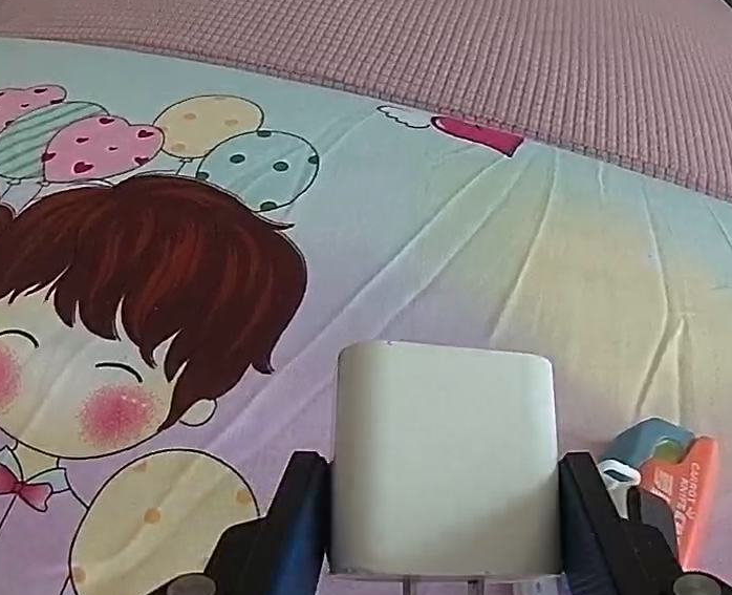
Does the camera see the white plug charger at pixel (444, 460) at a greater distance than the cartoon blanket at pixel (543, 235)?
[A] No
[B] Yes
[A] No
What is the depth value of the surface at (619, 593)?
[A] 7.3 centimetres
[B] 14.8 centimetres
[A] 7.3 centimetres
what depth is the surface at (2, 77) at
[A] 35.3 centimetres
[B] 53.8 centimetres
[A] 35.3 centimetres
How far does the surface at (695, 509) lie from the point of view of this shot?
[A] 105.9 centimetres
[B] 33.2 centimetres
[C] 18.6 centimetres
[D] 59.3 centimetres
[C] 18.6 centimetres
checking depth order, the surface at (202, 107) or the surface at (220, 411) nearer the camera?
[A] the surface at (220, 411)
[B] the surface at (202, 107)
[A] the surface at (220, 411)
